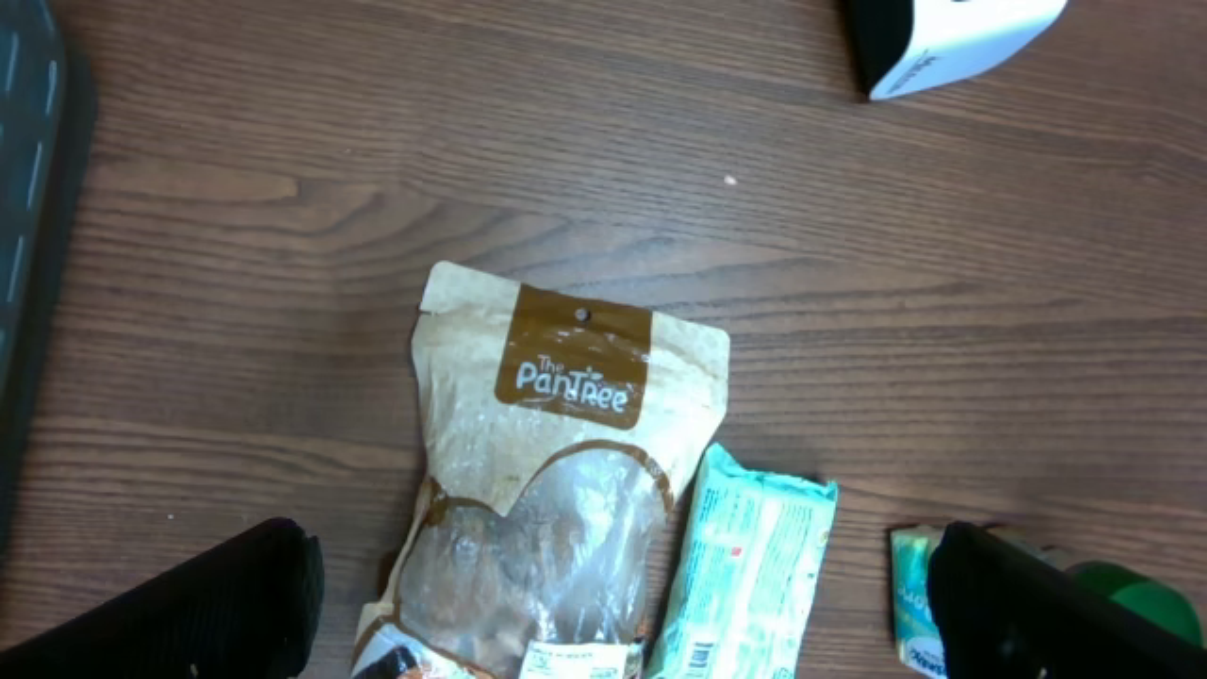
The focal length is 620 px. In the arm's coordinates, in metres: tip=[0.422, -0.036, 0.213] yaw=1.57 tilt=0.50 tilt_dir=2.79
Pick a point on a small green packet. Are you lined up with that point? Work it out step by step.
Small green packet: pixel (915, 540)
Where the gripper would land: (527, 418)
Error right in the image ≈ 0.211 m
Error up in the image ≈ -0.072 m
Image right, in the arm's axes = (cos(yaw), sin(yaw)) = (cos(1.57), sin(1.57)) = (0.001, 1.000)
Image up, in the arm's axes = (-sin(yaw), cos(yaw)) = (-1.000, 0.001)
Move = error right × image right + error up × image up = 0.211 × (0.001, 1.000) + (-0.072) × (-1.000, 0.001) = (0.072, 0.211) m
New position = tip + move = (0.422, -0.036) + (0.072, 0.211) = (0.494, 0.175) m
Length of the move = √(0.072² + 0.211²) = 0.223 m
Lined up (within 0.02 m)? 0.223 ≥ 0.02, so no
